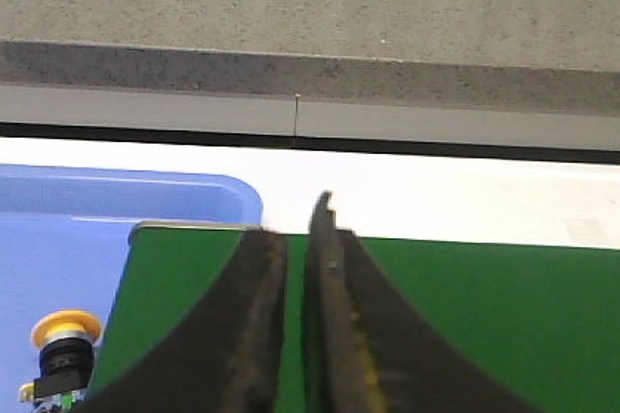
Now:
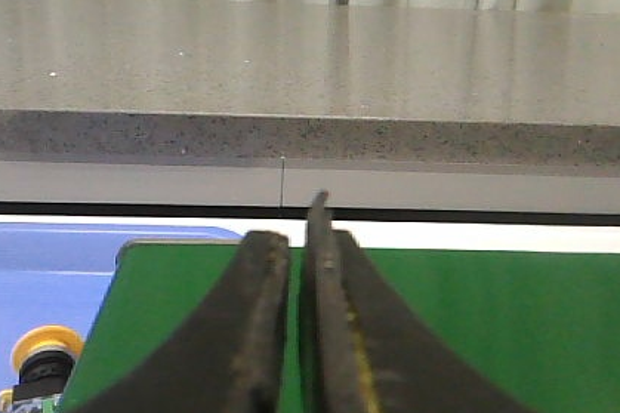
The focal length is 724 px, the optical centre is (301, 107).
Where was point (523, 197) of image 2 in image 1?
[541, 137]
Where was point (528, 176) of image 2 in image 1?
[550, 118]
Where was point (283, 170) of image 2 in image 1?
[297, 106]
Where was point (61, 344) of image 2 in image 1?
[80, 328]
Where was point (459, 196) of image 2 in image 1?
[476, 134]
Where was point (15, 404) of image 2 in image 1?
[37, 401]
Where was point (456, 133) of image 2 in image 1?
[478, 77]
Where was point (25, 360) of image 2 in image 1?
[45, 345]
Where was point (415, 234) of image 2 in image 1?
[428, 174]
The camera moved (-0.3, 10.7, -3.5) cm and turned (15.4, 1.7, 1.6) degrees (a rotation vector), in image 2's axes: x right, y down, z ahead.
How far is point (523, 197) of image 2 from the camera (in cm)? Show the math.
Same point in image 1: (541, 137)
Lens distortion: small
With the camera's turn undone = (541, 137) rotated by (-15.4, -1.7, -1.6) degrees = (532, 331)
Disparity in y = 331 - 197 = 134 px
Pixels from centre = 331 - 107 = 224 px
Depth = (focal length * move down - pixels from centre * move ahead) / disparity = (724 * 10.7 - 224 * (-3.5)) / 134 = (7746.8 - (-784)) / 134 = 8530.8 / 134 = 63.7 cm
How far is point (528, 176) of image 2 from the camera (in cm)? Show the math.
Same point in image 1: (550, 118)
Lens distortion: small
With the camera's turn undone = (550, 118) rotated by (-15.4, -1.7, -1.6) degrees = (539, 310)
Disparity in y = 310 - 176 = 134 px
Pixels from centre = 310 - 107 = 203 px
Depth = (focal length * move down - pixels from centre * move ahead) / disparity = (724 * 10.7 - 203 * (-3.5)) / 134 = (7746.8 - (-710.5)) / 134 = 8457.3 / 134 = 63.1 cm
